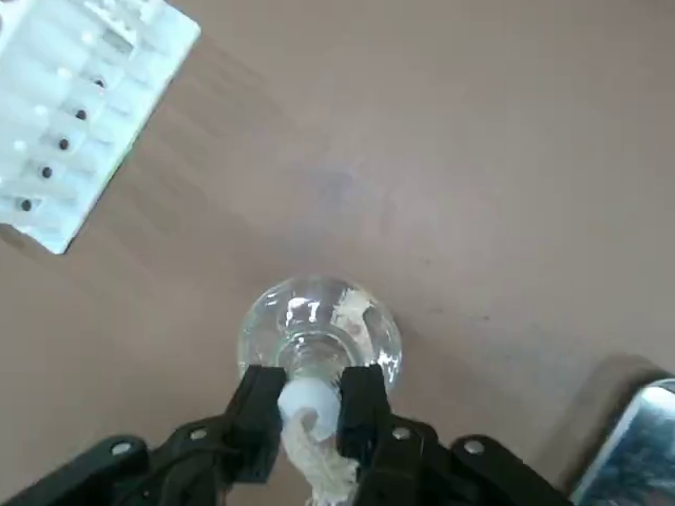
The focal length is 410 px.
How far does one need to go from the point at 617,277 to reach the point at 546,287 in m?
0.051

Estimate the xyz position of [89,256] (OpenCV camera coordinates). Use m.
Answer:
(-0.209, -0.001, 0.337)

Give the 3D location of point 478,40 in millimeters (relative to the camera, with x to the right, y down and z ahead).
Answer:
(103, -163, 303)

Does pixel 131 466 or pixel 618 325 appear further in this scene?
pixel 618 325

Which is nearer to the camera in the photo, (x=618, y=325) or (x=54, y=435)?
(x=618, y=325)

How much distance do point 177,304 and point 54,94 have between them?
0.627 feet

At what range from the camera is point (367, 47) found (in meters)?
0.311

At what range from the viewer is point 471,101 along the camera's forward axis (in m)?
0.305

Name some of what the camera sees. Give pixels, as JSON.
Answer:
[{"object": "small glass spirit lamp", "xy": [317, 300]}]

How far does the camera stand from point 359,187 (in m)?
0.315

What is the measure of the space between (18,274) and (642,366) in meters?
0.504

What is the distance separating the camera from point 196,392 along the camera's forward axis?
33.2 cm

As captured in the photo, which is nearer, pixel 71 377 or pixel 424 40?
pixel 424 40

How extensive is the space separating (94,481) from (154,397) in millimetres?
281

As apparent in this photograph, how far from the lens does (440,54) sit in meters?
0.306

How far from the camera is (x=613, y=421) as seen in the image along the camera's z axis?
303mm

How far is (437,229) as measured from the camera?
0.311 metres

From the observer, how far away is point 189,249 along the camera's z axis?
329 mm
